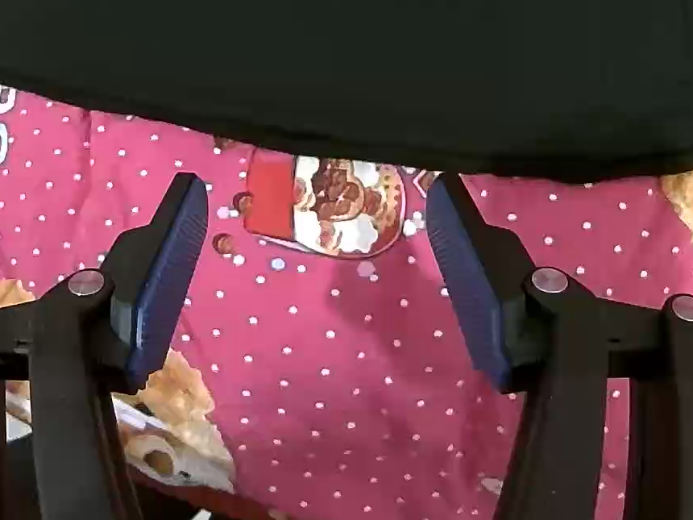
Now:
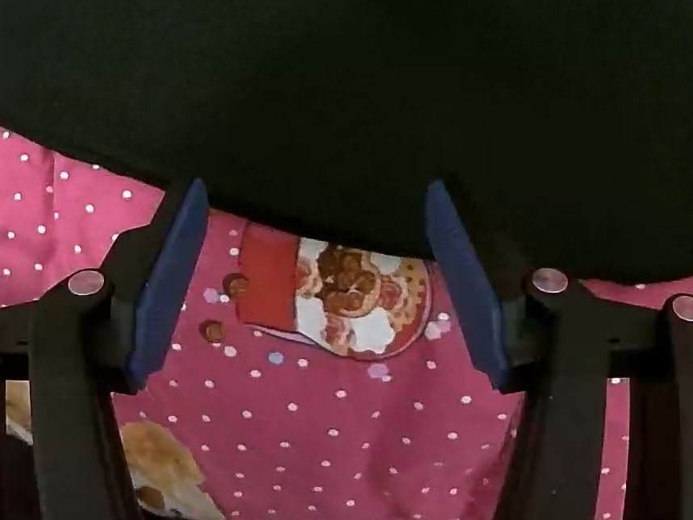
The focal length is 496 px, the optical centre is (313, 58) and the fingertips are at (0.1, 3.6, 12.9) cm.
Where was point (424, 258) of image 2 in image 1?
[398, 166]
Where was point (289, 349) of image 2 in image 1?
[289, 255]
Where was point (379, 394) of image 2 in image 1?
[368, 292]
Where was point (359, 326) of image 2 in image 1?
[347, 229]
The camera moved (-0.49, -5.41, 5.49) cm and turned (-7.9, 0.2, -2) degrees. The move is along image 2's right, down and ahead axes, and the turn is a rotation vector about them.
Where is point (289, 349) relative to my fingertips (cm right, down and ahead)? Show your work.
Match in image 1: (289, 255)
Lens distortion: too large to triangulate
Depth ~ 17.0 cm
Right of the camera ~ -0.9 cm
Down from the camera ~ 11.4 cm
From the fingertips = (right, down, depth) - fingertips = (-0.9, 11.4, 17.0) - (0.1, 3.6, 12.9) = (-1.0, 7.8, 4.1) cm
Between the fingers? no
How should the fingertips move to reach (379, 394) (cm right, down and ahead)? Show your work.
Match in image 1: (368, 292)
Lens distortion: too large to triangulate
Depth ~ 16.0 cm
Right of the camera ~ 2.5 cm
Down from the camera ~ 13.1 cm
From the fingertips = (right, down, depth) - fingertips = (2.5, 13.1, 16.0) - (0.1, 3.6, 12.9) = (2.4, 9.5, 3.1) cm
Between the fingers? no
